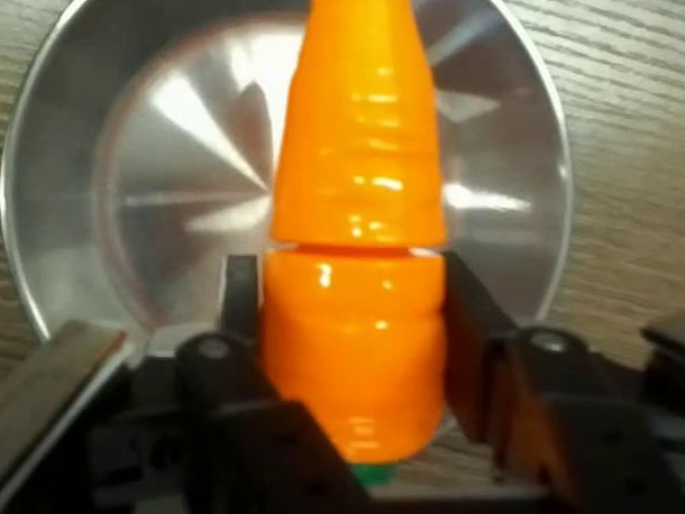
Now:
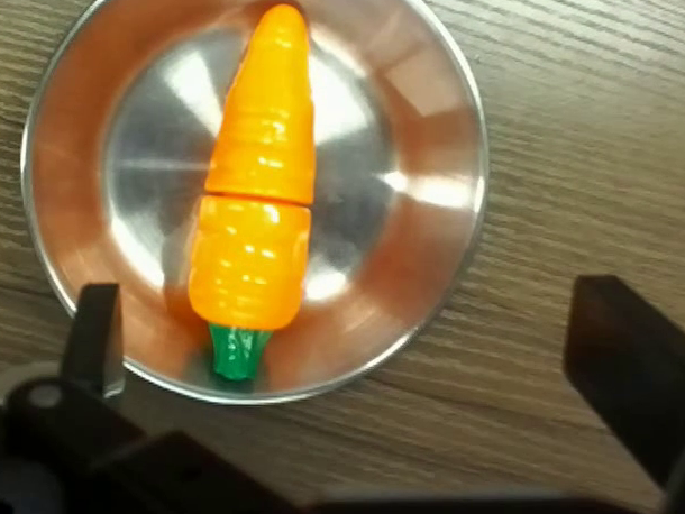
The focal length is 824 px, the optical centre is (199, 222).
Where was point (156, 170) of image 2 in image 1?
[166, 200]
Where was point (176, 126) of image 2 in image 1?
[188, 144]
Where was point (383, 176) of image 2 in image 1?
[445, 195]
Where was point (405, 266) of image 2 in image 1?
hidden
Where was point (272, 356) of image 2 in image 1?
hidden
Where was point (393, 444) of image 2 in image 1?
out of view
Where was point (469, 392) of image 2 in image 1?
hidden
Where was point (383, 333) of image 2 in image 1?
hidden
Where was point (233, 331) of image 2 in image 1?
hidden
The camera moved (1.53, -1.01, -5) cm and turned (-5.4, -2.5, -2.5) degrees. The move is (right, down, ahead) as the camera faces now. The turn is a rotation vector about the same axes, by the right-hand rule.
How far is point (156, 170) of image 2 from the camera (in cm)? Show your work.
In image 1: (166, 200)
Lens distortion: small
Without the rotation = (166, 200) rotated by (5.4, 2.5, 2.5) degrees = (205, 121)
Parallax in x = 205 - 156 = 49 px
Pixels from centre = 205 - 199 = 6 px
Depth = (focal length * move right - pixels from centre * move ahead) / parallax = (824 * 1.53 - 6 * (-5)) / 49 = (1260.72 - (-30)) / 49 = 1290.72 / 49 = 26.3 cm
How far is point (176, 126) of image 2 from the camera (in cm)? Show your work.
In image 1: (188, 144)
Lens distortion: small
Without the rotation = (188, 144) rotated by (5.4, 2.5, 2.5) degrees = (229, 65)
Parallax in y = 65 - 126 = -61 px
Pixels from centre = 65 - 222 = -157 px
Depth = (focal length * move down - pixels from centre * move ahead) / parallax = (824 * (-1.01) - (-157) * (-5)) / (-61) = (-832.24 - 785) / (-61) = -1617.24 / (-61) = 26.5 cm
